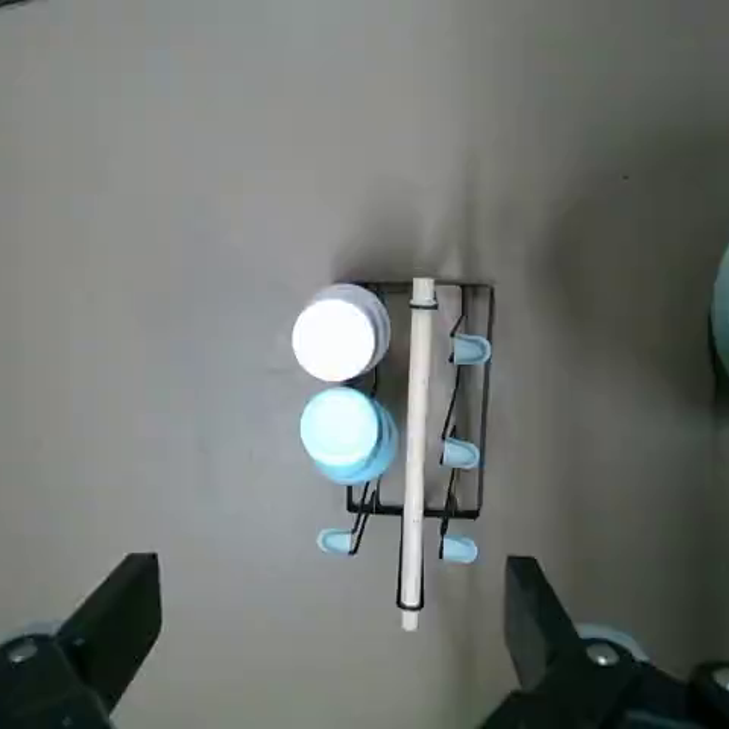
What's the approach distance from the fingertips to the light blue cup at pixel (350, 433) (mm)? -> Around 262 mm to go.
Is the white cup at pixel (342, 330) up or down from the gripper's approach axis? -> In the gripper's own frame, the vertical direction toward the white cup at pixel (342, 330) is up.
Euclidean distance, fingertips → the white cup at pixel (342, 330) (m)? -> approx 0.26 m
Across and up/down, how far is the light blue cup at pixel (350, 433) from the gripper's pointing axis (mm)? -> Move the gripper 8 mm to the left and 26 mm down.
